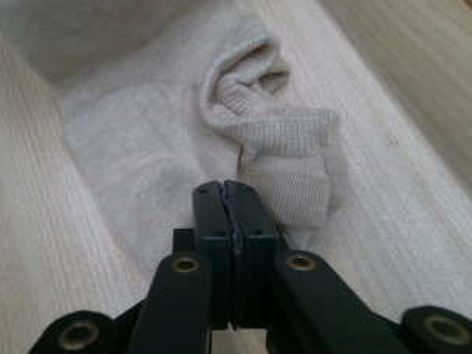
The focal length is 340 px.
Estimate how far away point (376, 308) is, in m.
0.103
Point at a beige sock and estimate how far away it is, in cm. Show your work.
Pixel: (164, 70)
Edge pixels: (75, 155), (277, 41)
Size in pixels = √((277 - 75)² + (155 - 41)²) = 232 px
Actual size ≈ 8.4 cm
Depth = focal length · actual size / size in pixels = 340 · 8.4 / 232 = 12.3 cm
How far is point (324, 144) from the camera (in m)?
0.094
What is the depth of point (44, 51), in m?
0.121
